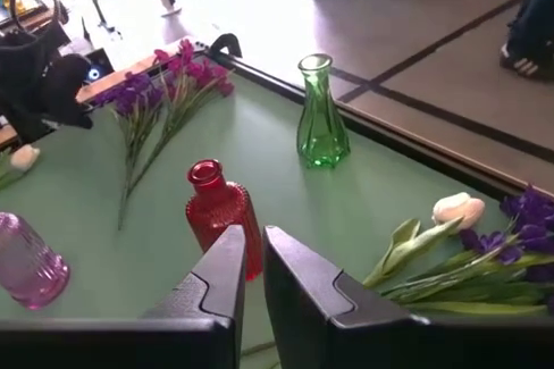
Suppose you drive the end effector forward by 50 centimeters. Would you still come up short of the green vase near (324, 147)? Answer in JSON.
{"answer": false}
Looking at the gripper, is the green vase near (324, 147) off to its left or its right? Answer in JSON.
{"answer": "right"}
